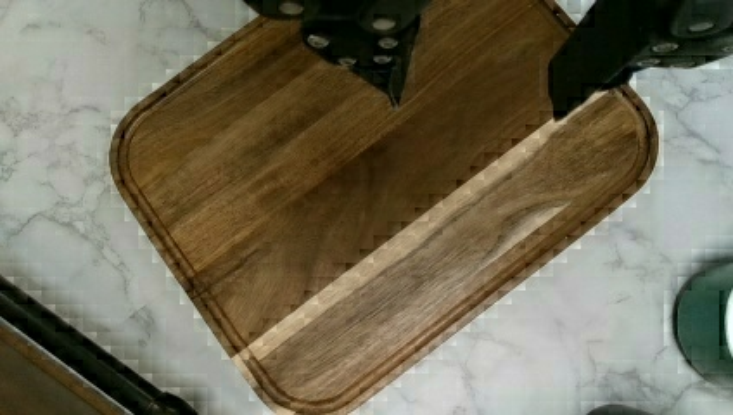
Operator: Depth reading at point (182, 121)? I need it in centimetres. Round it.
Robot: Roughly 46 centimetres.
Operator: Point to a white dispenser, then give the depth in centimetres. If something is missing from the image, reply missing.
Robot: missing
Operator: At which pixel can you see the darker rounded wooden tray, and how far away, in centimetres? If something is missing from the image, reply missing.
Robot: (346, 215), 44 centimetres
